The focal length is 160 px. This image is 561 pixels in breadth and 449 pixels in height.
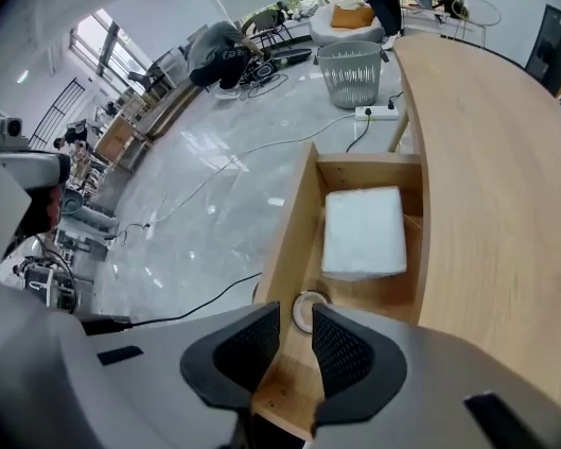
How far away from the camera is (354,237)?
0.526 feet

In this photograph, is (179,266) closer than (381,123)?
No

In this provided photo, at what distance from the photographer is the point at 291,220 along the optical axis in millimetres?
177

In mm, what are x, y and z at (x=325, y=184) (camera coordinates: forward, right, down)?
(236, 68, -63)

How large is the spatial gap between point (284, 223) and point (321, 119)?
0.888m

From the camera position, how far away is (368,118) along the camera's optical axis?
650 mm

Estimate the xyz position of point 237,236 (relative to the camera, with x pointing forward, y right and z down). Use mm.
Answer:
(740, -204, 54)

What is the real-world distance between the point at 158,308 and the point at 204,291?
17.70 inches

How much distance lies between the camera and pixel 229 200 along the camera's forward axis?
0.845 m

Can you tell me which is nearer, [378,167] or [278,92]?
[378,167]

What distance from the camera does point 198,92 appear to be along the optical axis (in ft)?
7.114

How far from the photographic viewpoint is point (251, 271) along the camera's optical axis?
647 millimetres

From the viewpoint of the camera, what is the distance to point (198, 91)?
2161 millimetres

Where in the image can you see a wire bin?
[350, 72]

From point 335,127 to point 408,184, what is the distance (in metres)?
0.743

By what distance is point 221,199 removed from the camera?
877mm

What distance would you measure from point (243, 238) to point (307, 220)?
55.5 cm

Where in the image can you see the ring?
(308, 311)

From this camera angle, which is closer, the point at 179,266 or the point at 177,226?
the point at 179,266
